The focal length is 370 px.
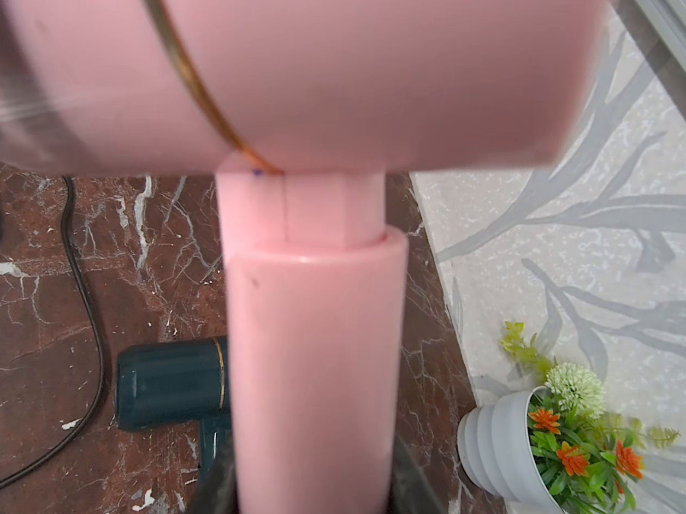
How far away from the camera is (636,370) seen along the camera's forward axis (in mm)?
476

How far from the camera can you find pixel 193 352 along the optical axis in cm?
31.3

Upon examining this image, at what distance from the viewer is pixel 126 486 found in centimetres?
30.1

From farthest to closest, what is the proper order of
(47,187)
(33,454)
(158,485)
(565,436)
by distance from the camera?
(565,436)
(47,187)
(158,485)
(33,454)

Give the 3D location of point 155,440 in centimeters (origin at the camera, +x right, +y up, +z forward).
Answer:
(-16.9, -15.3, 32.4)

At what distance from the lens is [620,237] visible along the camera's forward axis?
49.2cm

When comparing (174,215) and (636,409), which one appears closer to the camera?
(174,215)

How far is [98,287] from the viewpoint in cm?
33.5

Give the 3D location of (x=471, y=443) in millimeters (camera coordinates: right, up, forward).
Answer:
(165, -226, 512)

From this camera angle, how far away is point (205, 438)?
31.4 centimetres

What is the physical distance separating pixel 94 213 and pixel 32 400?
0.168 m

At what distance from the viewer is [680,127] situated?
45.1 cm

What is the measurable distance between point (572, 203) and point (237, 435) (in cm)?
58.1

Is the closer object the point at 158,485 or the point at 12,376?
the point at 12,376

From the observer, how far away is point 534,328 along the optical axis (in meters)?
0.566

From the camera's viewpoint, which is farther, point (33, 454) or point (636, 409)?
point (636, 409)

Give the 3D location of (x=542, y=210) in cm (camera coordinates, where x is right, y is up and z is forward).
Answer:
(28.8, 6.4, 56.3)

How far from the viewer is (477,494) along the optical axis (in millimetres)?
525

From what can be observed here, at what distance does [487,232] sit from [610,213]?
0.544 feet

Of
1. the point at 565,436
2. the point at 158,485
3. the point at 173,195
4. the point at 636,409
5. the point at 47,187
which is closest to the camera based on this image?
the point at 158,485

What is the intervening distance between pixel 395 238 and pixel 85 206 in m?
0.401

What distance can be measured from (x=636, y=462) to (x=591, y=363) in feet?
0.464

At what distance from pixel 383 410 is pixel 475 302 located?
61.1 centimetres
